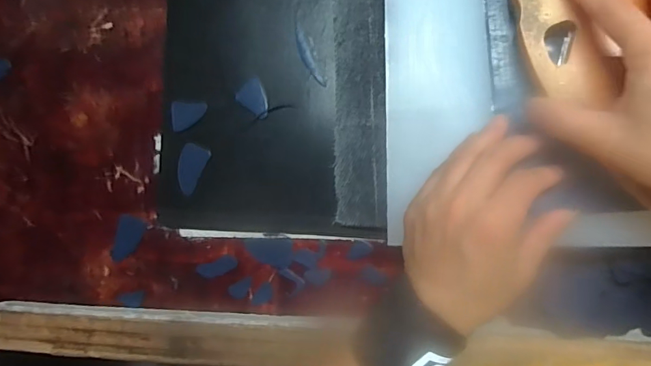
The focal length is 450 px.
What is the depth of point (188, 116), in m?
0.355
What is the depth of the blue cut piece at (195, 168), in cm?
36.0
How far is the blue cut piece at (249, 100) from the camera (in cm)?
35.1
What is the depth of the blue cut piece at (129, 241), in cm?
36.9
